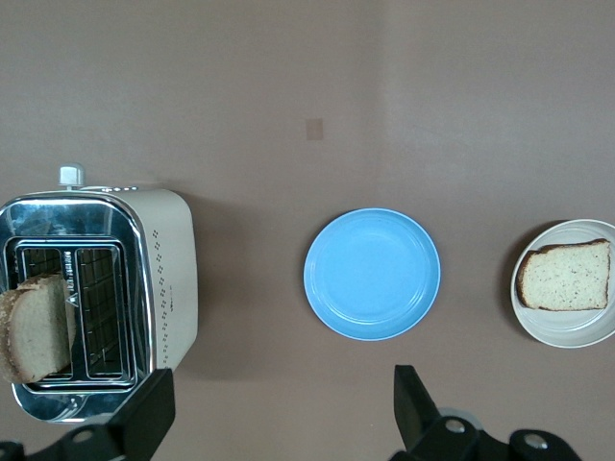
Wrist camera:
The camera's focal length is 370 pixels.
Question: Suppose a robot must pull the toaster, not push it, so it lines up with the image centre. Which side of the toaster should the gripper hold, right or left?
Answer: right

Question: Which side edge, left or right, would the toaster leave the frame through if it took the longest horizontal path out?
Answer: right

